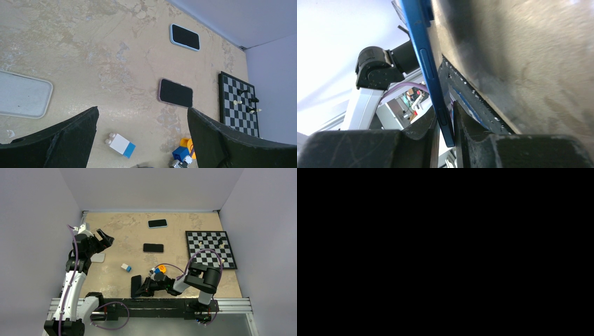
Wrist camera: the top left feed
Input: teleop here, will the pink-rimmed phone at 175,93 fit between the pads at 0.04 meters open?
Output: no
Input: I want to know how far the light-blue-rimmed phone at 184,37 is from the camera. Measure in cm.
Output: ~56.8 centimeters
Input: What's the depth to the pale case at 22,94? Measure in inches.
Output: ~10.9 inches
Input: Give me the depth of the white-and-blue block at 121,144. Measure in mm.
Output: ~338 millimeters
